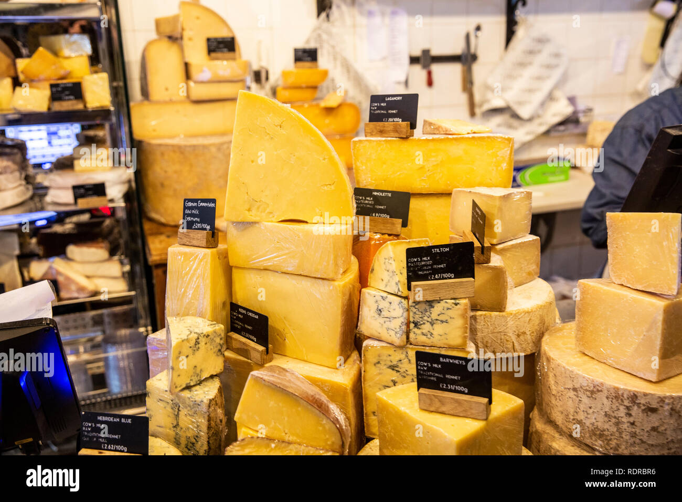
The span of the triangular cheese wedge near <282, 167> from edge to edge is 7.1 in.
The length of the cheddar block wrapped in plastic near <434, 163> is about 8.8 in.
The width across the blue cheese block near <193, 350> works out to 2.7 in.
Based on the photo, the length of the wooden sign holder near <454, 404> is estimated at 2.9 in.
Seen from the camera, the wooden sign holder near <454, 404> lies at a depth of 29.6 in.
